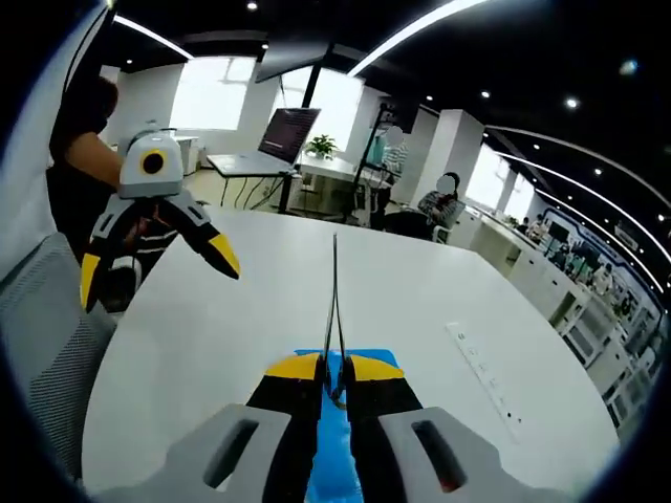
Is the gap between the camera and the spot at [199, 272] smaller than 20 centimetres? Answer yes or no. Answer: no
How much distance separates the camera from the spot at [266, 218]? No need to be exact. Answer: The depth is 62 centimetres.
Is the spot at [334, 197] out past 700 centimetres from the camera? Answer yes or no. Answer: no
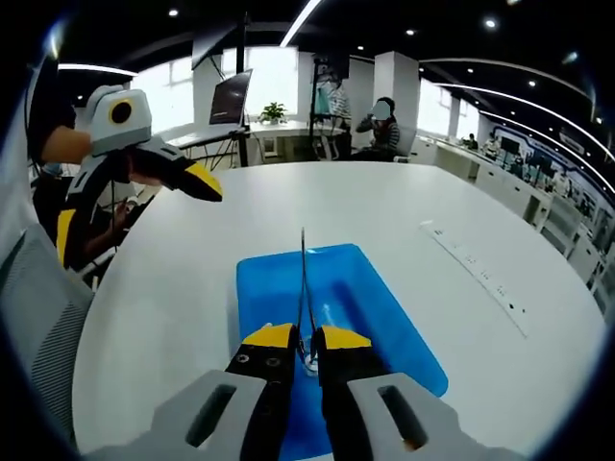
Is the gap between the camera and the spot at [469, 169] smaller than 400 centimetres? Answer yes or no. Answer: yes
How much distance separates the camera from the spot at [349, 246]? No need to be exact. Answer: The depth is 20 centimetres.
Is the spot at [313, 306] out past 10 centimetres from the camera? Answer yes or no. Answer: yes
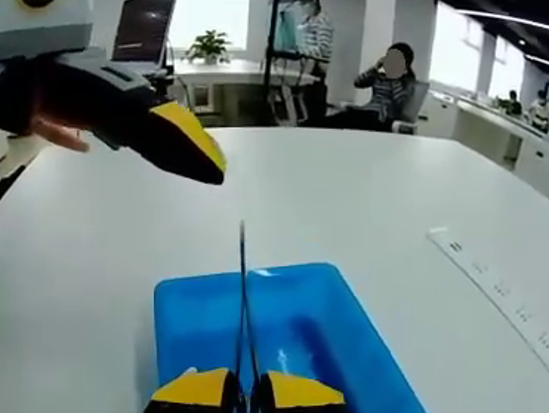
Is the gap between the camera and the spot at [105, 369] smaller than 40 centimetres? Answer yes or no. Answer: yes
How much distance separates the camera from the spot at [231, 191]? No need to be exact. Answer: The depth is 41 centimetres.
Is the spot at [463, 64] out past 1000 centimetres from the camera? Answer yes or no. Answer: no
